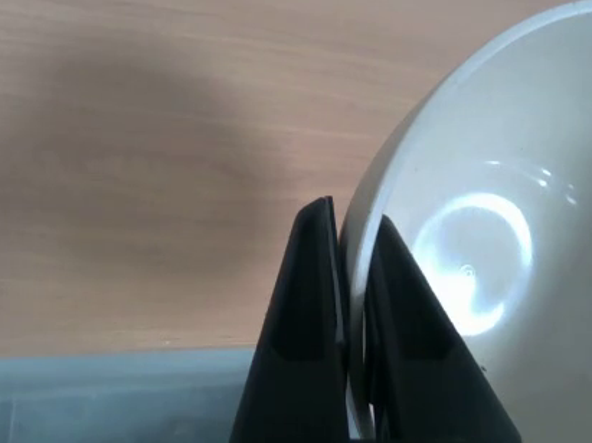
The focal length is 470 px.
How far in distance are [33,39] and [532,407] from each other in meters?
0.341

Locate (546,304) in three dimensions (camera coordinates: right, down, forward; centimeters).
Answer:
(9.1, 3.0, 16.4)

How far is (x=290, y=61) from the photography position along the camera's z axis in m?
0.371

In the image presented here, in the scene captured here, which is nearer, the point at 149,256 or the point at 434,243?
the point at 434,243

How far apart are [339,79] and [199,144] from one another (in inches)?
5.38

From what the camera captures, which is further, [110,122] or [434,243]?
[110,122]

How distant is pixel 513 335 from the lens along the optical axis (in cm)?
16.4

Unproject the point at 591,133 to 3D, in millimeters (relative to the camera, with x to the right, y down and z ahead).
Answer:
(94, -28, 146)

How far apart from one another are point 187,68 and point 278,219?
12.9 centimetres

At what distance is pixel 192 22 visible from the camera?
0.356m

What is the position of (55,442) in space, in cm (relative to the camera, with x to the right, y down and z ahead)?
(-44.5, 40.9, 85.0)

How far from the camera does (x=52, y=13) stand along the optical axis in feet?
1.046

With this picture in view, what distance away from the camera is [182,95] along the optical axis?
1.056 feet

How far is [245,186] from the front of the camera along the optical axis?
304mm

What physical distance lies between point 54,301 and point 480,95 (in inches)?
8.56

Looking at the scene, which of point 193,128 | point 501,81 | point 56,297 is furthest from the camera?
point 193,128

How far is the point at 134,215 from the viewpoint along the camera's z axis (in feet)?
0.890

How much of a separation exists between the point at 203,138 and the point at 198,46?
0.083 m

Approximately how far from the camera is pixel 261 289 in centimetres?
27.5

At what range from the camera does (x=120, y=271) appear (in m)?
0.254

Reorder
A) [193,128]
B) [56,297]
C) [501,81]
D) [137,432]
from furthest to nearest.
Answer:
[137,432]
[193,128]
[56,297]
[501,81]

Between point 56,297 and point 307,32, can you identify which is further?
point 307,32

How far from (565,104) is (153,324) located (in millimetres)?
210
